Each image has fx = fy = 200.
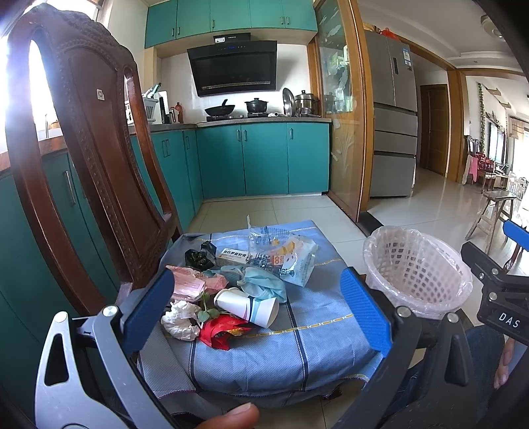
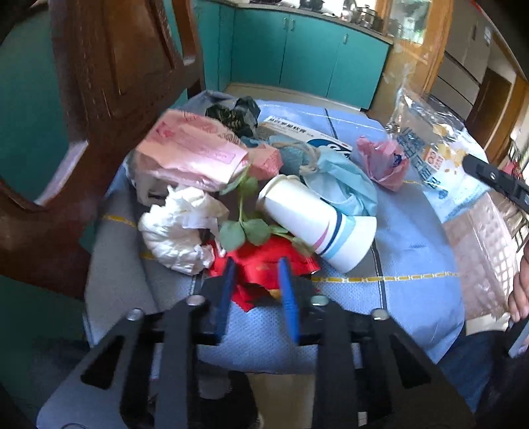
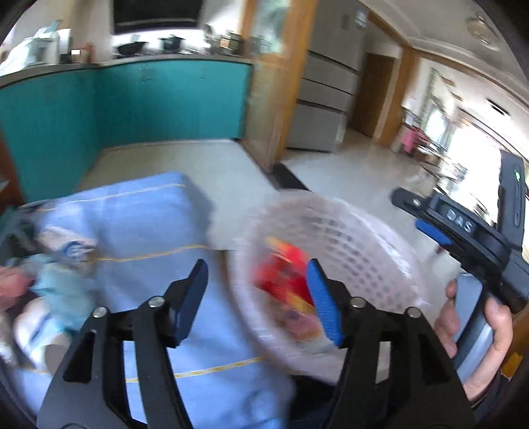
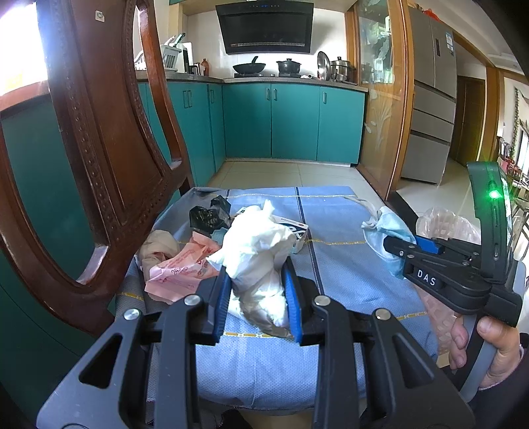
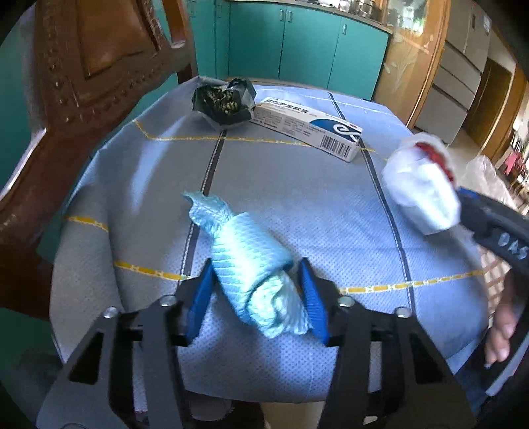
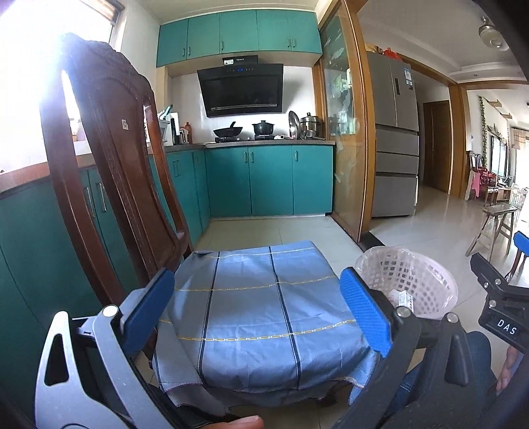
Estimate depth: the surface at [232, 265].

56.6 cm

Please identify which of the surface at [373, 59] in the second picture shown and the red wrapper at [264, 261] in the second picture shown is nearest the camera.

The red wrapper at [264, 261] in the second picture shown

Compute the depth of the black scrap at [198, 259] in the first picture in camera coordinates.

41.7 cm

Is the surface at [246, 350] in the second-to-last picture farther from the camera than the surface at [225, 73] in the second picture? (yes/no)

No

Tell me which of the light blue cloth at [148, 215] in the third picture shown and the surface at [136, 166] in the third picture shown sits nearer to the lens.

The light blue cloth at [148, 215] in the third picture shown

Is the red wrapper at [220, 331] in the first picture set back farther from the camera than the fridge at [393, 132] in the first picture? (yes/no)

No

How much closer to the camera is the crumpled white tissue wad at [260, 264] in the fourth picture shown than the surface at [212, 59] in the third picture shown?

113.9 cm

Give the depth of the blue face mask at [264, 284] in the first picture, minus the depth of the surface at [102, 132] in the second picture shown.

21.3 cm

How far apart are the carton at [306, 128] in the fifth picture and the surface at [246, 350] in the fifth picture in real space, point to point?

21.0 cm

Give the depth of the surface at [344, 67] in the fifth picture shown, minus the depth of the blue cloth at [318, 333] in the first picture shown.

96.1 cm

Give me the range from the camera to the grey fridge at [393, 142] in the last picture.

162.6 cm

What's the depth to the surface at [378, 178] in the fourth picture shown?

135.8 cm

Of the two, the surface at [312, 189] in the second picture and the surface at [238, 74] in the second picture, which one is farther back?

The surface at [238, 74] in the second picture

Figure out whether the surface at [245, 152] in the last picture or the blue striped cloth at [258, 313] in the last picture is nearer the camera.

The blue striped cloth at [258, 313] in the last picture

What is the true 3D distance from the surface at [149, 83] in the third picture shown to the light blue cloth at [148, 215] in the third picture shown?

148.7 cm

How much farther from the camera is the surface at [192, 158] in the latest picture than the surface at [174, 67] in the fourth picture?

64.1 cm

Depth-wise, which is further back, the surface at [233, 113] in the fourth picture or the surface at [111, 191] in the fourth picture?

The surface at [233, 113] in the fourth picture

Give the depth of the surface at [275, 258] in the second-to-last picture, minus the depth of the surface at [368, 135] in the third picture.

-358.7 cm

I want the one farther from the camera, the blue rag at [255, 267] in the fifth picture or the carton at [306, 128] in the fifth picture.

The carton

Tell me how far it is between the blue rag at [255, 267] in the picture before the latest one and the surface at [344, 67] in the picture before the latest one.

179.8 cm

